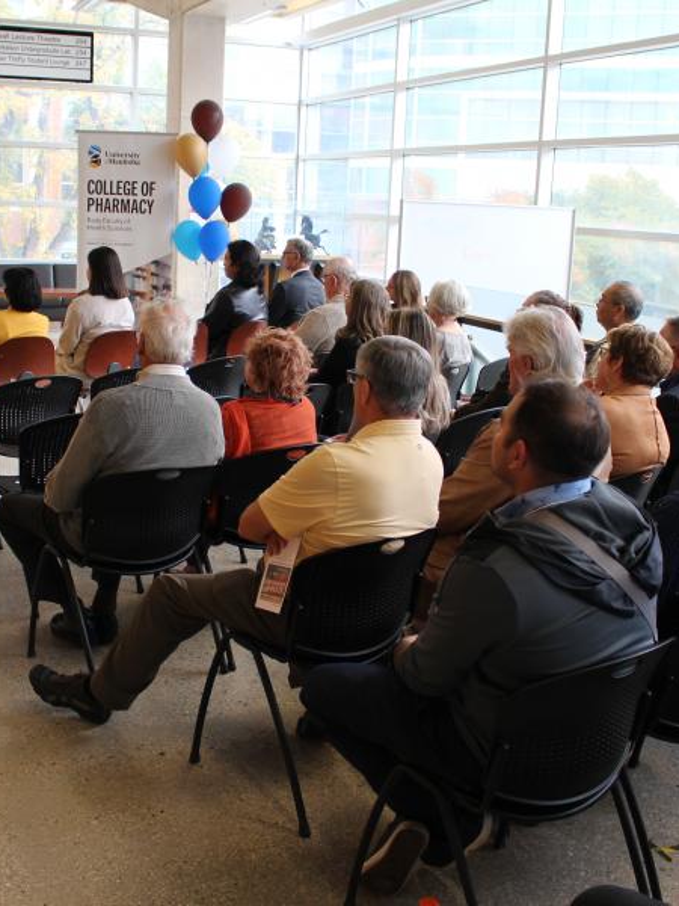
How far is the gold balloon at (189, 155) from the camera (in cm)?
965.6
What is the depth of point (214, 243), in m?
9.883
